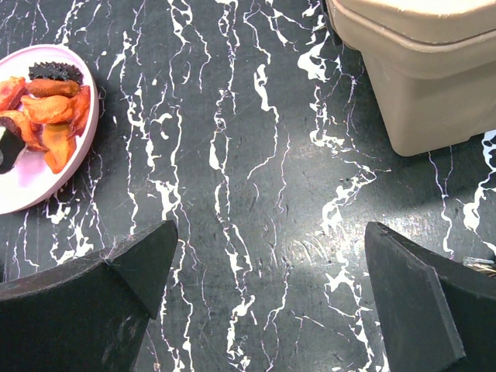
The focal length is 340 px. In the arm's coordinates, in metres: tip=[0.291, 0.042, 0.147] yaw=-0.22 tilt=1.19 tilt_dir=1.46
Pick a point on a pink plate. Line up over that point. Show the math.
Pink plate: pixel (0, 194)
Going straight down, the gripper lands at: (318, 258)
Gap right in the image ≈ -0.346 m
Gap up in the image ≈ 0.078 m
Image right, in the arm's axes = (cos(yaw), sin(yaw)) = (cos(-0.22), sin(-0.22)) = (0.976, -0.218)
Image up, in the arm's axes = (-sin(yaw), cos(yaw)) = (0.218, 0.976)
Move = gap right × image right + gap up × image up = -0.346 × (0.976, -0.218) + 0.078 × (0.218, 0.976) = (-0.321, 0.152) m
New position = tip + move = (0.291, 0.042) + (-0.321, 0.152) = (-0.030, 0.194) m
Distance to move = √((-0.321)² + 0.152²) = 0.355 m
Lined up before the move (within 0.02 m)? 0.355 ≥ 0.02, so no
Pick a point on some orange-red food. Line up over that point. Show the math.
Orange-red food: pixel (41, 87)
Going straight down, the gripper lands at: (318, 258)
Gap right in the image ≈ -0.288 m
Gap up in the image ≈ 0.187 m
Image right, in the arm's axes = (cos(yaw), sin(yaw)) = (cos(-0.22), sin(-0.22)) = (0.976, -0.218)
Image up, in the arm's axes = (-sin(yaw), cos(yaw)) = (0.218, 0.976)
Move = gap right × image right + gap up × image up = -0.288 × (0.976, -0.218) + 0.187 × (0.218, 0.976) = (-0.240, 0.245) m
New position = tip + move = (0.291, 0.042) + (-0.240, 0.245) = (0.051, 0.287) m
Distance to move = √((-0.240)² + 0.245²) = 0.343 m
Lined up before the move (within 0.02 m)? 0.343 ≥ 0.02, so no
